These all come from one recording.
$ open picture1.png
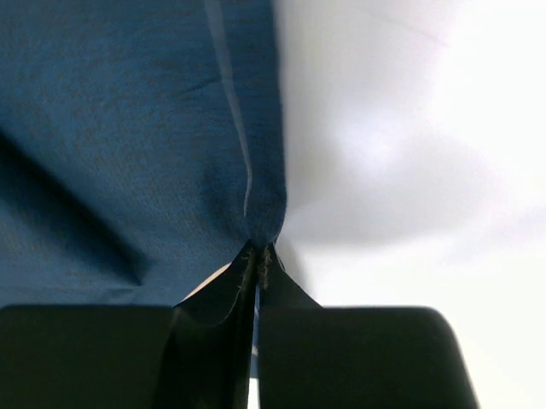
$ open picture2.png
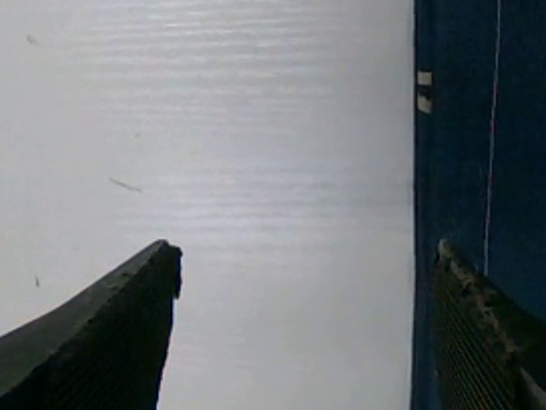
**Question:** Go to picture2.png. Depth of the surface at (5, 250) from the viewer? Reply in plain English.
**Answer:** The distance from the camera to the surface at (5, 250) comes out to 29.7 cm.

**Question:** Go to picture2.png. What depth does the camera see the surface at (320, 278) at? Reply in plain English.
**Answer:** Along the camera's viewing axis, the surface at (320, 278) is 27.8 cm out.

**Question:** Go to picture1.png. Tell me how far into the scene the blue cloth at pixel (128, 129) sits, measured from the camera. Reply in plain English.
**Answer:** In camera coordinates, the blue cloth at pixel (128, 129) has a depth of 13.3 cm.

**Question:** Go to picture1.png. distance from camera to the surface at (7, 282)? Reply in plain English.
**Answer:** The camera is separated from the surface at (7, 282) by 18.3 cm.

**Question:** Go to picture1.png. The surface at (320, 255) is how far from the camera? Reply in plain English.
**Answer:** Relative to the camera, the surface at (320, 255) sits at a depth of 16.9 cm.

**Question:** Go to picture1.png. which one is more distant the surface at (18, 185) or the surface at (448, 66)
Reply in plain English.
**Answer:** Of the surface at (18, 185) and the surface at (448, 66), the one sitting further away is the surface at (18, 185).

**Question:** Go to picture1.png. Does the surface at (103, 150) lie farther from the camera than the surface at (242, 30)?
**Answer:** Yes

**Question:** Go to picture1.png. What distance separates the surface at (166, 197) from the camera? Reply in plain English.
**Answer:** As far as I can tell, the surface at (166, 197) is 15.1 cm from the camera.

